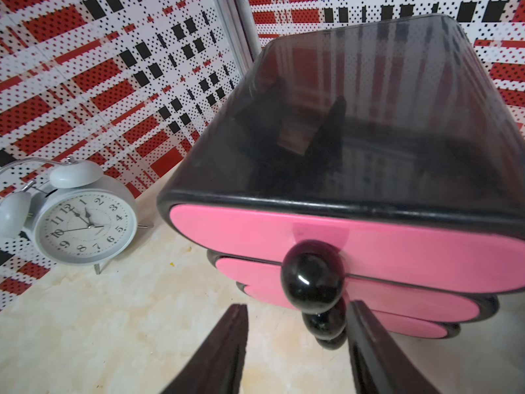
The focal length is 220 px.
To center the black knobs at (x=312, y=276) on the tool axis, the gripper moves 8 millimeters right and 14 millimeters up.
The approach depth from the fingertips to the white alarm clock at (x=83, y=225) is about 178 millimeters.
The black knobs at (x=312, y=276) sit 97 millimeters from the camera.
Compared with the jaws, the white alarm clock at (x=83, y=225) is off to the left.
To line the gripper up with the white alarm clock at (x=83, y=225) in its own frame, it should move 281 millimeters left and 77 millimeters down.
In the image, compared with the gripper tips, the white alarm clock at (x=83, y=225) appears higher.
